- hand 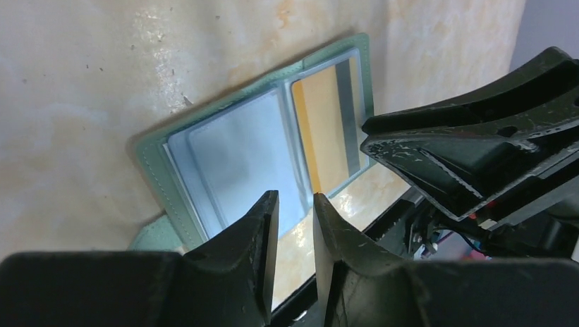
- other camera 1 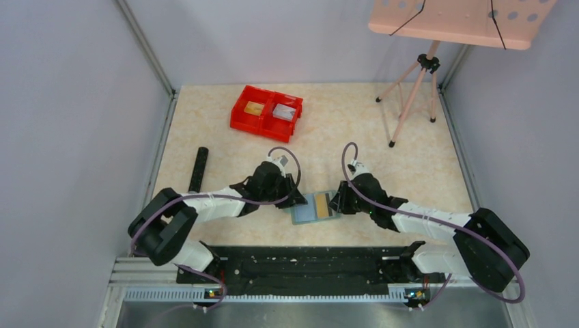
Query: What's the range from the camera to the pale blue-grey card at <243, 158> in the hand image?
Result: Approximately 16.2 centimetres.
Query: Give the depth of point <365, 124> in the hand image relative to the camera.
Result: Point <365, 124> in the hand image sits about 21.7 centimetres away.
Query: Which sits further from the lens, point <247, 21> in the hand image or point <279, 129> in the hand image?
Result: Point <279, 129> in the hand image is the more distant one.
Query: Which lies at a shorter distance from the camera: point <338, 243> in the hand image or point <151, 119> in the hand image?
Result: Point <338, 243> in the hand image is nearer the lens.
